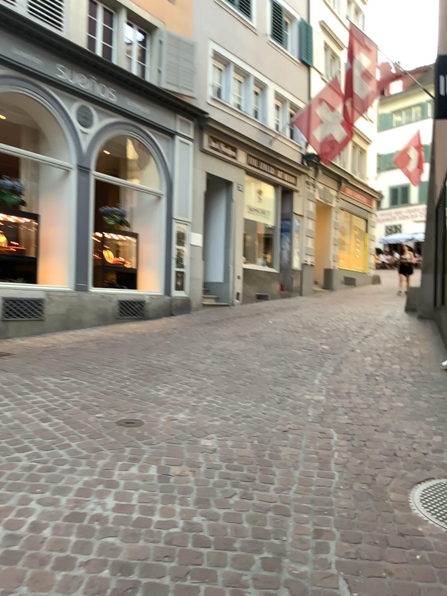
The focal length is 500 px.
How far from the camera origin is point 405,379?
483 cm

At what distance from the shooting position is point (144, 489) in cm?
250

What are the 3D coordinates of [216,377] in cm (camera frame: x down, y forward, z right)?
(84, 483, -6)

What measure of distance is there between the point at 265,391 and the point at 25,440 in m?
2.16

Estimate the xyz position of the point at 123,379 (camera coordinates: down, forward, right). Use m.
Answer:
(0.80, 4.48, -0.90)

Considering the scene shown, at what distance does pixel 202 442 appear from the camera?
10.4ft

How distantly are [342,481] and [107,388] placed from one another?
218cm

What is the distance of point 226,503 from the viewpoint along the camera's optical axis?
8.00ft

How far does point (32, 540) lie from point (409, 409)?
9.76 ft

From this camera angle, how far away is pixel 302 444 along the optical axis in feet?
10.6

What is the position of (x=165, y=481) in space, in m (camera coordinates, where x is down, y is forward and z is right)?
(1.00, 2.59, -0.30)

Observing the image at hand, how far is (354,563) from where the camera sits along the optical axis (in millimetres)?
2029

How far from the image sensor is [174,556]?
1995mm

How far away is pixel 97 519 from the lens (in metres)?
2.20

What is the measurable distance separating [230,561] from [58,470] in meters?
1.10

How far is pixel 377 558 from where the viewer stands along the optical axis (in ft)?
6.75
